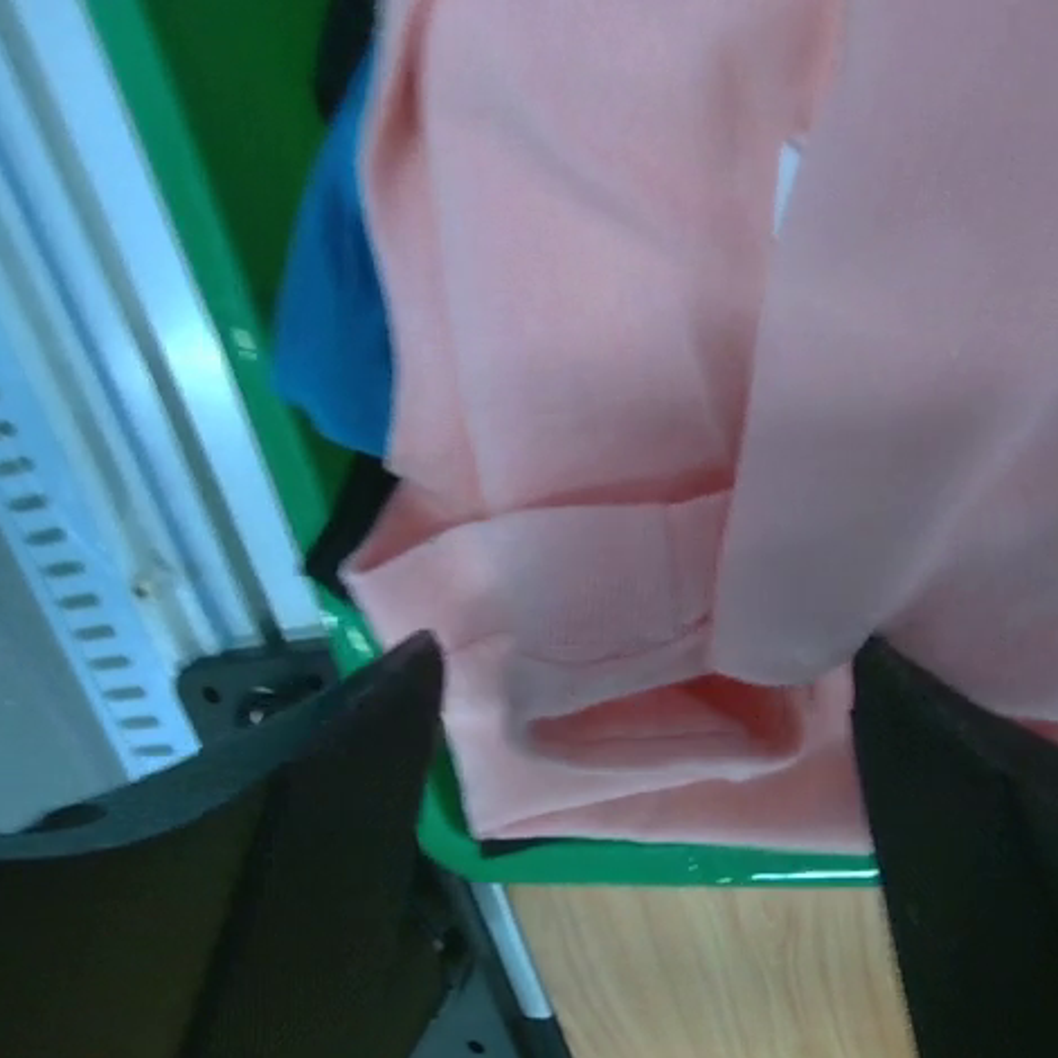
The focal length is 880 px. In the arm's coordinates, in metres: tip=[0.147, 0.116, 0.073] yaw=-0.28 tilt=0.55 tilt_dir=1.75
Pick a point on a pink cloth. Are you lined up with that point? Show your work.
Pink cloth: at (1036, 437)
Going straight down, the gripper lands at: (643, 667)
Error right in the image ≈ 0.056 m
Error up in the image ≈ 0.043 m
Image right, in the arm's axes = (cos(yaw), sin(yaw)) = (cos(-0.28), sin(-0.28)) = (0.961, -0.276)
Image up, in the arm's axes = (-sin(yaw), cos(yaw)) = (0.276, 0.961)
Move = error right · image right + error up · image up = 0.056 · (0.961, -0.276) + 0.043 · (0.276, 0.961) = (0.066, 0.026) m
New position = tip + move = (0.147, 0.116) + (0.066, 0.026) = (0.213, 0.142) m
Distance to move = √(0.066² + 0.026²) = 0.071 m
Lined up (within 0.02 m)? 0.071 ≥ 0.02, so no
